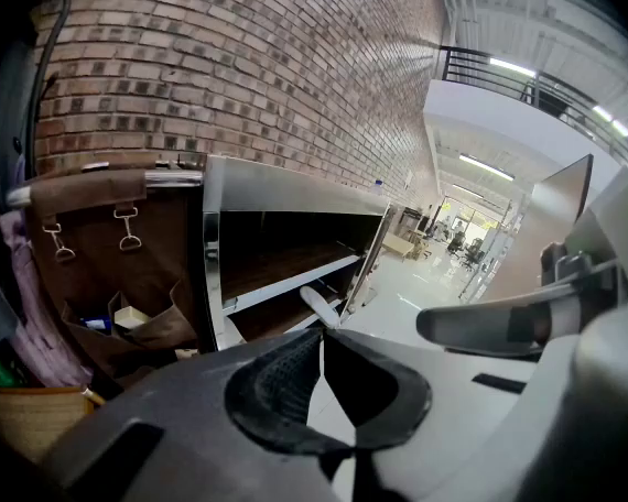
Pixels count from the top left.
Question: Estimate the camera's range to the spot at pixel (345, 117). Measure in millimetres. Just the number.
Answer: 931

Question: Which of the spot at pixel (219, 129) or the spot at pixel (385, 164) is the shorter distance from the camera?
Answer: spot at pixel (219, 129)

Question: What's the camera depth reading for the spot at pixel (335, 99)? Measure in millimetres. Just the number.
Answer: 804

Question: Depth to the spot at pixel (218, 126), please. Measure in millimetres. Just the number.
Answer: 518

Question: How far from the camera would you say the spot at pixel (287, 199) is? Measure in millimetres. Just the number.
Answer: 305

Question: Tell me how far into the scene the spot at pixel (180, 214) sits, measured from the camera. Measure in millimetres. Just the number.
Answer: 207

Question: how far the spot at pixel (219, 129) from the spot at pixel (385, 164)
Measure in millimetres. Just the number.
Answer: 1665

